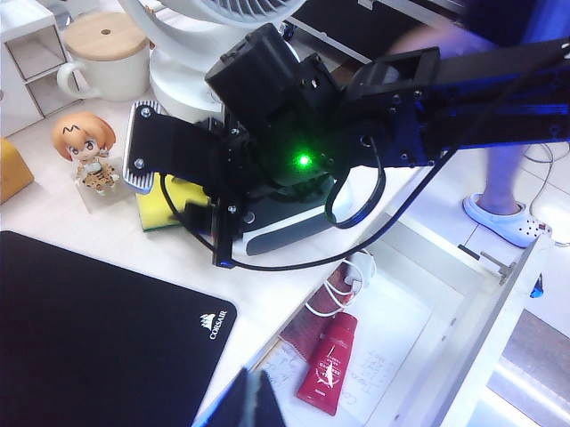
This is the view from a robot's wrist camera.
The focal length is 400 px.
**Question:** Operator question: is the red tube on the right of the gripper?
**Answer:** yes

**Question:** Before grasping the small orange-haired figurine, should you move the gripper right?
**Answer:** no

**Question:** how much further forward from the jaw tips to the red tube
Answer in centimeters. A rough figure will do. Leave out the unit.
**Answer:** 27

**Question:** I'd like to know the vertical offset, gripper frame, from my fingers' line to the red tube. Answer in centimeters. A rough figure will do.
**Answer:** 36 down

